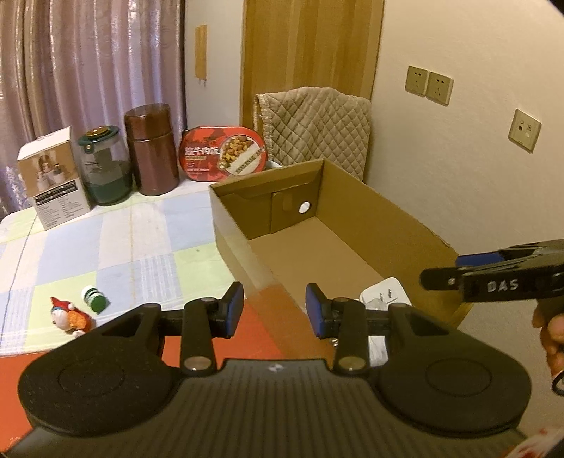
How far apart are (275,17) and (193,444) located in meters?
0.76

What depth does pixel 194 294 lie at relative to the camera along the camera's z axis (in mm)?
369

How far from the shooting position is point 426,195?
30.38 inches

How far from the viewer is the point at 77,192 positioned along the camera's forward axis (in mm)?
451

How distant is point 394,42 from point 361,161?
453mm

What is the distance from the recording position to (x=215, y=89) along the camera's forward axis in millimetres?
796

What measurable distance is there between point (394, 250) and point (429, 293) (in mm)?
85

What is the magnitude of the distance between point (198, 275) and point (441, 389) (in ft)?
1.28

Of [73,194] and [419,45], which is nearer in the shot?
[73,194]

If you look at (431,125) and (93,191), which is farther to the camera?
(431,125)

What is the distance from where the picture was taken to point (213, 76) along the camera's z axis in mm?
781

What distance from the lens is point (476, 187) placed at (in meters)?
0.60

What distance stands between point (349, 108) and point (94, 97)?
3.990ft

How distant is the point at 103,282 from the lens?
0.36 meters

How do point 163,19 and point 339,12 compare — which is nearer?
point 339,12

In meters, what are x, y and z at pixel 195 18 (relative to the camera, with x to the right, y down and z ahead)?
(-0.335, -0.864, 0.816)

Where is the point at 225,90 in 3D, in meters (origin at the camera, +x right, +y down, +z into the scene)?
(-0.155, -0.411, 0.724)

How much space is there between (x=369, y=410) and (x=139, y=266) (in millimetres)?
435

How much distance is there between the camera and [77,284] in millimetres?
346

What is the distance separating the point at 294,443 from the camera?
3.6cm

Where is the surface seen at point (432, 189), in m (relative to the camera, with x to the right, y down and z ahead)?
(0.509, -0.114, 0.744)

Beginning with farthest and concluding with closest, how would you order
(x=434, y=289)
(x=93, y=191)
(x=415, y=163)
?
(x=415, y=163)
(x=93, y=191)
(x=434, y=289)

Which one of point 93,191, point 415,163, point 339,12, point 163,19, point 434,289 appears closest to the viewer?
point 434,289
